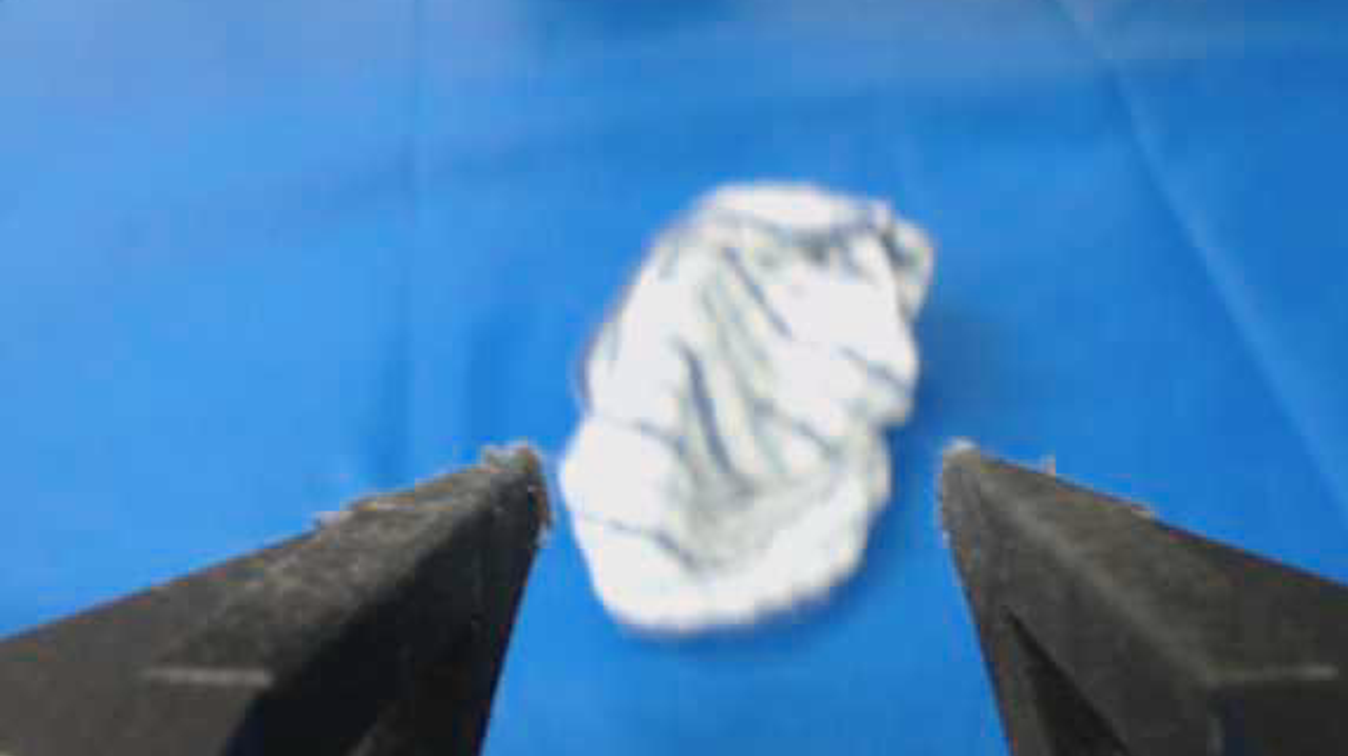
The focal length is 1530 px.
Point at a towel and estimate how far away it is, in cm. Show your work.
Location: (743, 401)
Edge pixels: (583, 376), (886, 445)
Apparent size = √((886 − 583)² + (445 − 376)²) = 311 px
Physical size ≈ 9.5 cm
Distance = focal length × physical size / apparent size = 1530 × 9.5 / 311 = 46.7 cm
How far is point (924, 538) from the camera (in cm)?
43.6
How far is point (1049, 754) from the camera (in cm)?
13.0
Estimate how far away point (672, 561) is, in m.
0.416
